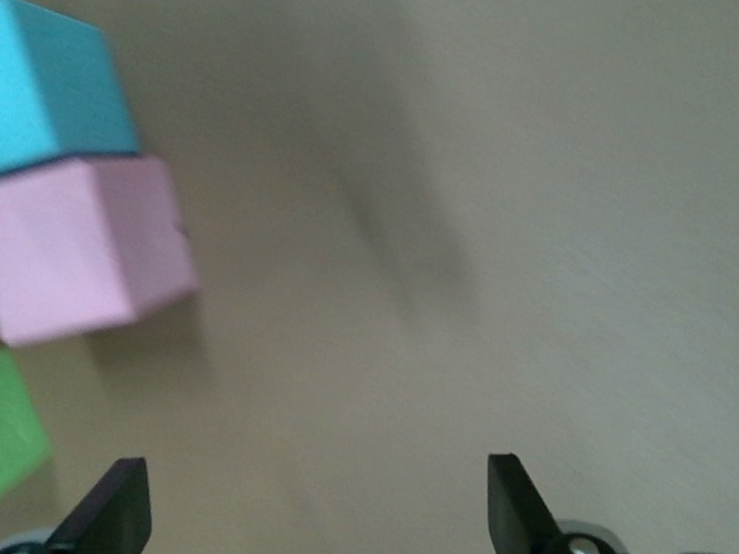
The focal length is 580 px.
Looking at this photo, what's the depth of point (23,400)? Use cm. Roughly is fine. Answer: 30cm
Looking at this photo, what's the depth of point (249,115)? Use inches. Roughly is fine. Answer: 10in
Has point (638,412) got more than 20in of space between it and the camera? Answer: no
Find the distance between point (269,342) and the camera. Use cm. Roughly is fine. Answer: 27cm
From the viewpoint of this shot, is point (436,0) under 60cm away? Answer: yes
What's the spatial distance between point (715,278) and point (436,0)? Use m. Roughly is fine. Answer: 0.16m
